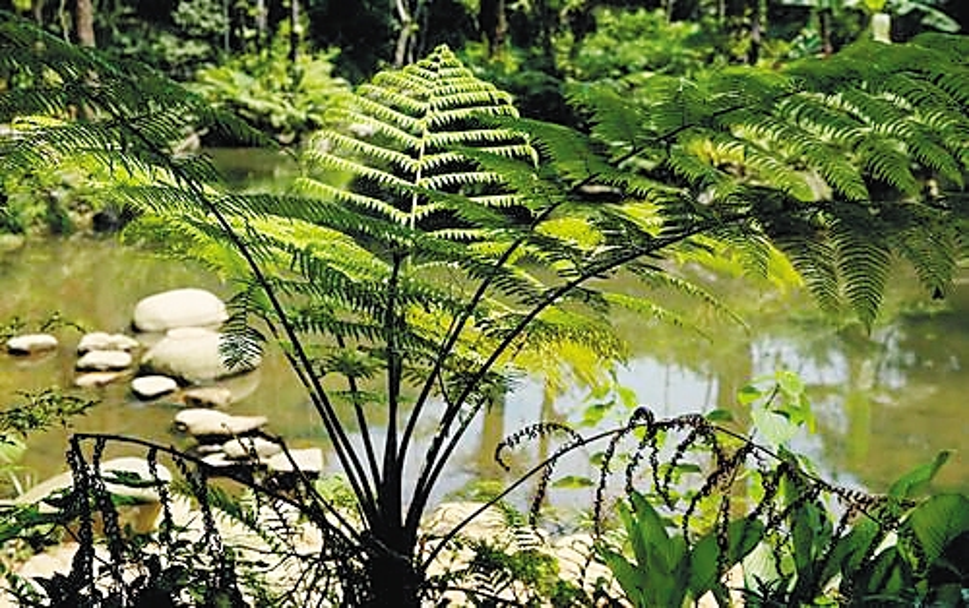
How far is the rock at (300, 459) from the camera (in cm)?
361.9
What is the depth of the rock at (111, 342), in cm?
491.4
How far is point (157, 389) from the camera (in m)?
4.412
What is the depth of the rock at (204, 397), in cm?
435.9
